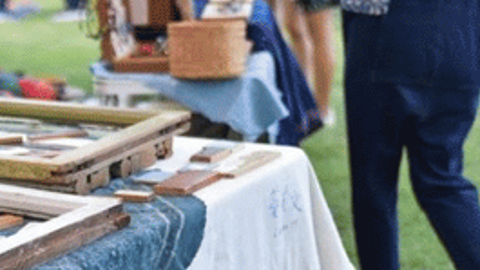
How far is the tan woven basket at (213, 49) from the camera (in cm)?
384.6
